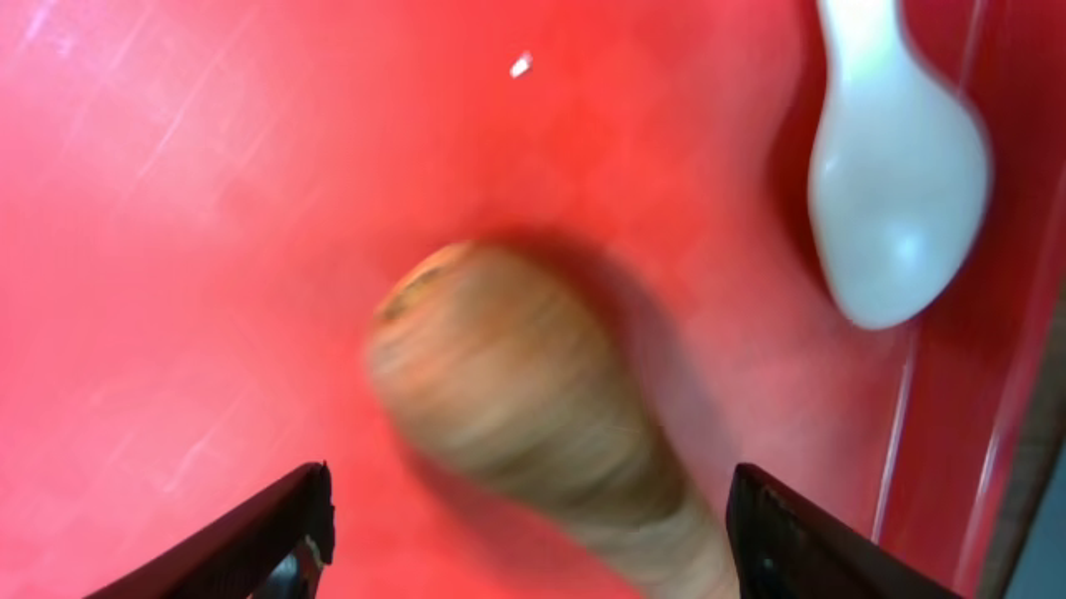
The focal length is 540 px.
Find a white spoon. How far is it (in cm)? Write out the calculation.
Pixel: (898, 183)
Opposite edges: (810, 164), (990, 164)
Size in pixels = 990 - 810 = 180 px
Physical size ≈ 3.6 cm
Depth = focal length × physical size / size in pixels = 540 × 3.6 / 180 = 10.8 cm
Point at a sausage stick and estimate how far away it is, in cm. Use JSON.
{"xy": [533, 435], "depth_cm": 11.1}
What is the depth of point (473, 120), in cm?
10.1
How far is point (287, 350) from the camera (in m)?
0.113
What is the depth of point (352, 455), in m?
0.122
